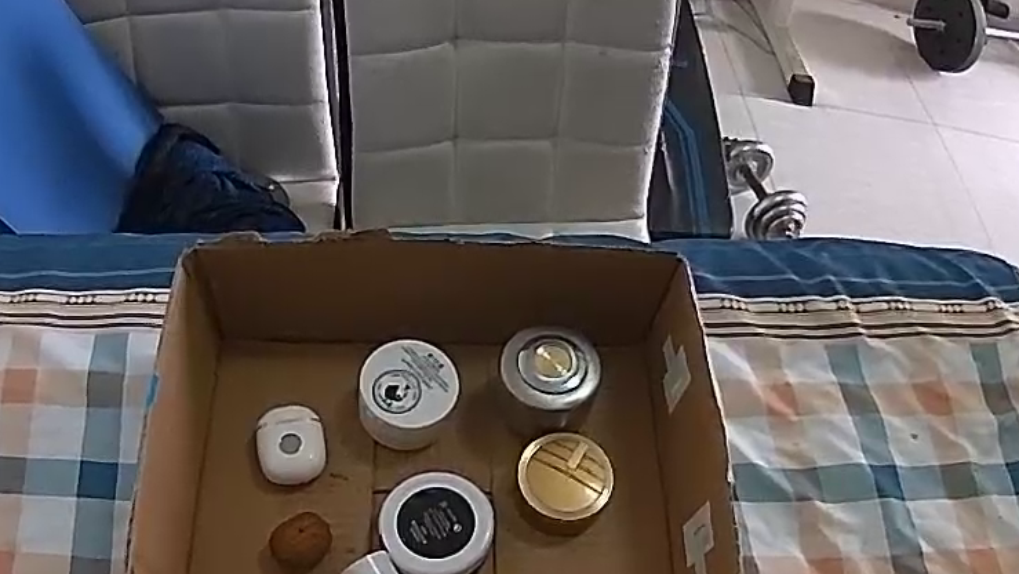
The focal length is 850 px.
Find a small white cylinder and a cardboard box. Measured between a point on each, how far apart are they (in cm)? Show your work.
Small white cylinder: at (410, 382), depth ≈ 56.9 cm
Cardboard box: at (265, 326), depth ≈ 61.1 cm
Gap across the image ≈ 11.4 cm
Depth gap = 61.1 − 56.9 = 4.2 cm
Total distance = √(gap across the image² + depth gap²) = √(11.4² + 4.2²) = 12.1 cm
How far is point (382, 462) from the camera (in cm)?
58.1
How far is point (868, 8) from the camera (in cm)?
224.0
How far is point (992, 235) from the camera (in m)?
1.734
